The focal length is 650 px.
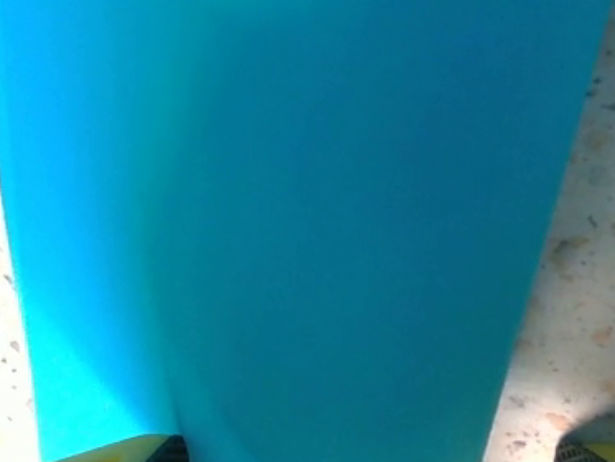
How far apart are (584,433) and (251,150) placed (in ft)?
0.190

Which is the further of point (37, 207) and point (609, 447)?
point (37, 207)

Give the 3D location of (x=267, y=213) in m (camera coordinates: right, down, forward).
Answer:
(-0.005, -0.002, 0.082)

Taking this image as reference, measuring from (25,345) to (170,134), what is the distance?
0.065 m

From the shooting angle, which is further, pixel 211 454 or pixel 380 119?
pixel 211 454

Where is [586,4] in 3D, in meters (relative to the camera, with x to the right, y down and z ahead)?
(0.027, -0.022, 0.060)

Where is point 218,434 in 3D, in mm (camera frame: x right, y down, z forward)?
(-14, 32, 102)

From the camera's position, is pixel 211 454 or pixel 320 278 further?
pixel 211 454

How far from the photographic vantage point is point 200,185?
8.4 cm

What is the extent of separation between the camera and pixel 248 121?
0.077 metres

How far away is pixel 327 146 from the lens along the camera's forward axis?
2.94 inches

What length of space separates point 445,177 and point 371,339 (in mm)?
25

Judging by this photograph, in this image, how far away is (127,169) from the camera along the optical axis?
8.8cm

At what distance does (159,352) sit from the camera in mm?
100

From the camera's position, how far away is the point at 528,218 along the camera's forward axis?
71mm

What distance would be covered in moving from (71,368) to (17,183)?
0.032 metres

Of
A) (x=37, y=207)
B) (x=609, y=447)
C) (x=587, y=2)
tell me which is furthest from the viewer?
(x=37, y=207)

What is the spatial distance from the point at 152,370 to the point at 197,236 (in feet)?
0.089

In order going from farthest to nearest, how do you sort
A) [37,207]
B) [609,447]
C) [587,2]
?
1. [37,207]
2. [609,447]
3. [587,2]

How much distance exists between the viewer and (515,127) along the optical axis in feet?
0.218

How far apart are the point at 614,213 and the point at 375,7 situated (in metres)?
0.036

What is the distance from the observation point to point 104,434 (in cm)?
11.7

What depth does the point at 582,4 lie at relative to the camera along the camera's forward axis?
0.060 m
